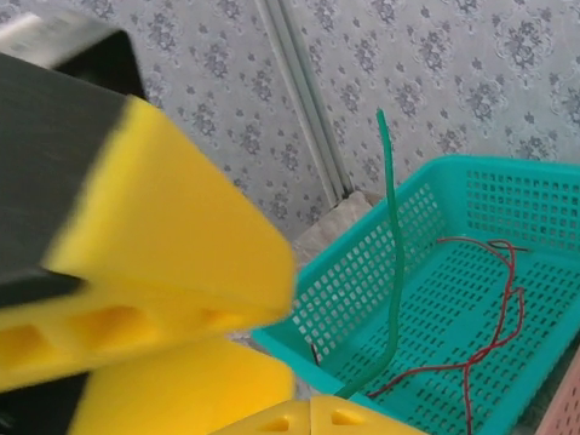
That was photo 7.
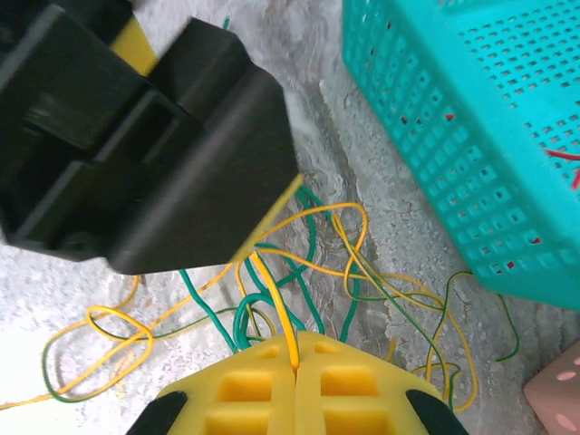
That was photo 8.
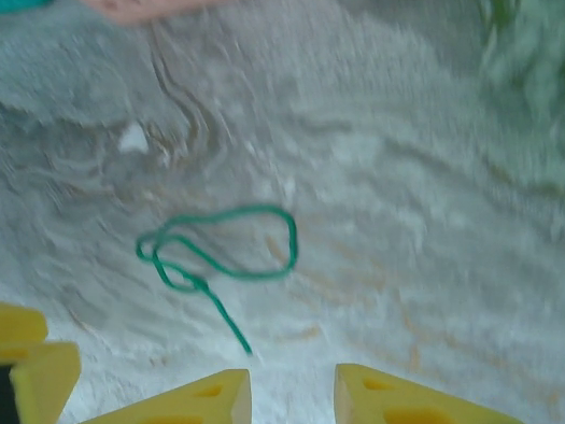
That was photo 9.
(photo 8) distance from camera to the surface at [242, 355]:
7.9cm
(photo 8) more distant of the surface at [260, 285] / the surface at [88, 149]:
The surface at [260, 285]
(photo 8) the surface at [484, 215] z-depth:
17.0cm
